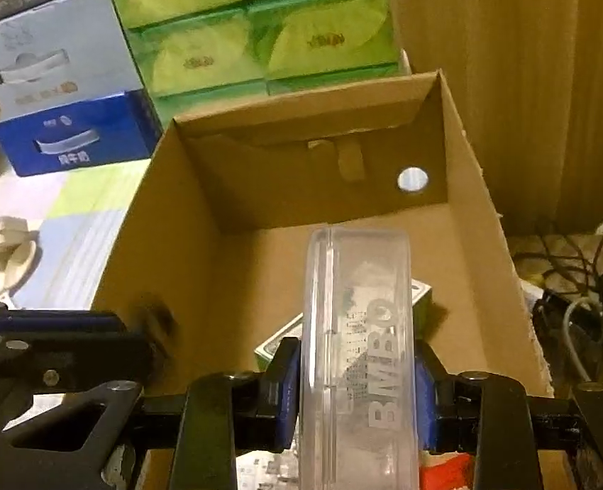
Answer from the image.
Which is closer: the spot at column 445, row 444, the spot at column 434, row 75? the spot at column 445, row 444
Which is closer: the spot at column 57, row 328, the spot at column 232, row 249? the spot at column 57, row 328
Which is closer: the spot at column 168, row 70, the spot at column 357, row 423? the spot at column 357, row 423
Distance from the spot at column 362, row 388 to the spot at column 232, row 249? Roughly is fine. 14 inches
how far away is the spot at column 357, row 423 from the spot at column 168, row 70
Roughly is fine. 18 inches
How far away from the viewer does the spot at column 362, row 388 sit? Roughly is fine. 5 inches
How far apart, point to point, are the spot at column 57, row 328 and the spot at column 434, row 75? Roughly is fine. 12 inches
